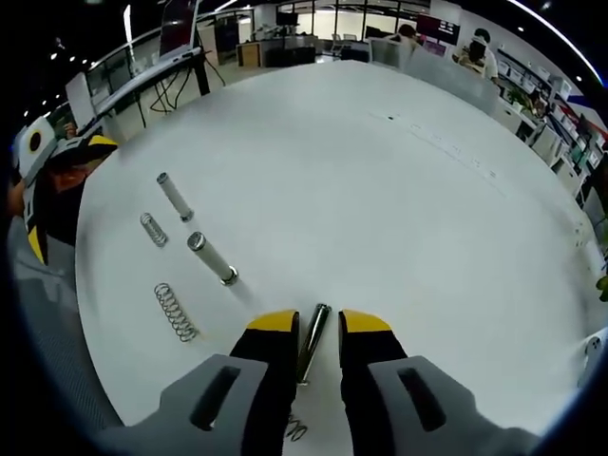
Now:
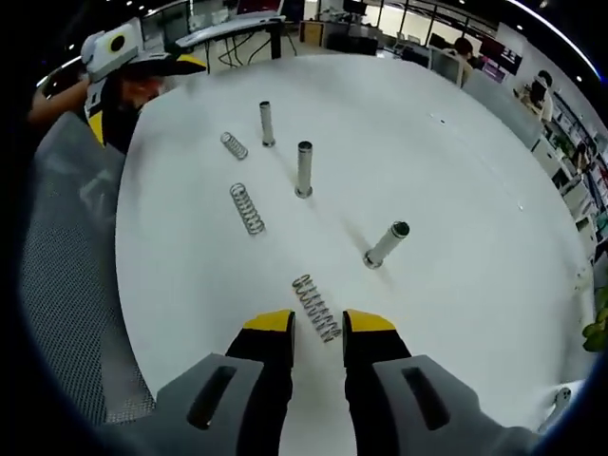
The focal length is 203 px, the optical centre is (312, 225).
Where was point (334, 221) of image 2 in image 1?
[271, 310]
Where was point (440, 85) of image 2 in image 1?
[382, 77]
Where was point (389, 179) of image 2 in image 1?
[335, 224]
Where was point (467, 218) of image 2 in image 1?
[446, 239]
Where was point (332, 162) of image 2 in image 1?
[258, 224]
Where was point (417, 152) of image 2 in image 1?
[367, 171]
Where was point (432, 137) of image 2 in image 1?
[383, 142]
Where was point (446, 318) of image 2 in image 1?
hidden
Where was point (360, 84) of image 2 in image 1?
[291, 101]
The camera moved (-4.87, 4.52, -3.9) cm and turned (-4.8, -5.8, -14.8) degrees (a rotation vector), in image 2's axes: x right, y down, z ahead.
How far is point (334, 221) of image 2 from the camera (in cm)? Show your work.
Same point in image 1: (271, 310)
Lens distortion: too large to triangulate
Estimated depth ≈ 18.0 cm
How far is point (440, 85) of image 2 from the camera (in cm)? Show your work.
Same point in image 1: (382, 77)
Lens distortion: too large to triangulate
Estimated depth ≈ 52.0 cm
